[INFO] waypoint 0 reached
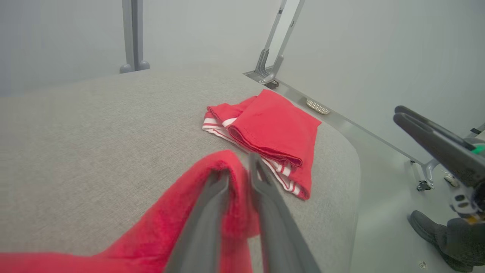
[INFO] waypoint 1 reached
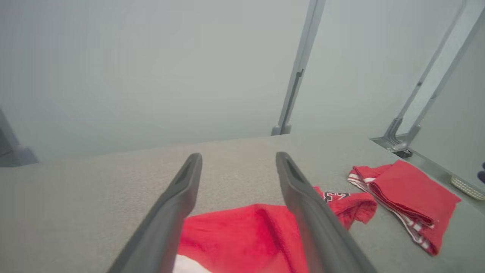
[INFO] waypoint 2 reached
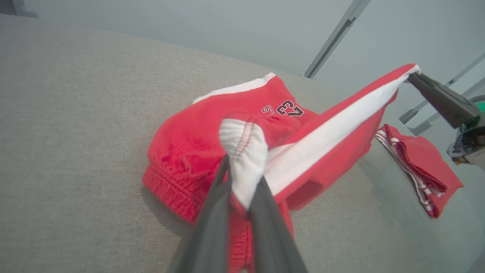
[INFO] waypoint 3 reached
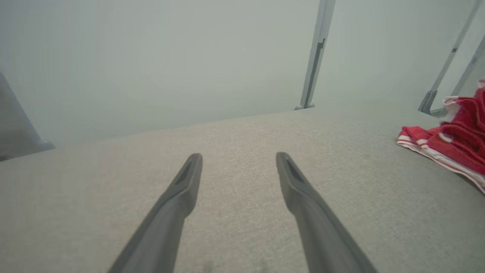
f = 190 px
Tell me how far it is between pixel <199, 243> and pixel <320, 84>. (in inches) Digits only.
33.1

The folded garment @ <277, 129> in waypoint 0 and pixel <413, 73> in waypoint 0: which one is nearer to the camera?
folded garment @ <277, 129> in waypoint 0

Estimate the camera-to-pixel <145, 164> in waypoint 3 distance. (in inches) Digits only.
10.8

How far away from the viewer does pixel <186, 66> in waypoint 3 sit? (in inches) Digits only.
23.7

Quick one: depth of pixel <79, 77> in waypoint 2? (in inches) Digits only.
8.3

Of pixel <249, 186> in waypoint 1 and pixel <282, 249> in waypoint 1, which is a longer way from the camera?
pixel <249, 186> in waypoint 1

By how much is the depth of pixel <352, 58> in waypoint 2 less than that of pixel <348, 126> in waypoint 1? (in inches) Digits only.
12.2

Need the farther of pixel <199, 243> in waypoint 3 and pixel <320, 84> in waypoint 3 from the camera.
pixel <320, 84> in waypoint 3

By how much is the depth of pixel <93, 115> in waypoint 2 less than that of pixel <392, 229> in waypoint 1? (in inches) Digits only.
4.8

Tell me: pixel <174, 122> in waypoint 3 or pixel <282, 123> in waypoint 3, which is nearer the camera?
pixel <282, 123> in waypoint 3

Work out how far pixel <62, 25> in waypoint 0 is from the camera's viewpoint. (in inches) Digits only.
17.2

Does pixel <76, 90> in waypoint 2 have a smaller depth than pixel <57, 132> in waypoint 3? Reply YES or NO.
YES

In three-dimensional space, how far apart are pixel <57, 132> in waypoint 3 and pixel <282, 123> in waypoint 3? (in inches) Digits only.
27.7

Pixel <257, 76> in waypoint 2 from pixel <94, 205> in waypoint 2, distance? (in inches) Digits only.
13.0

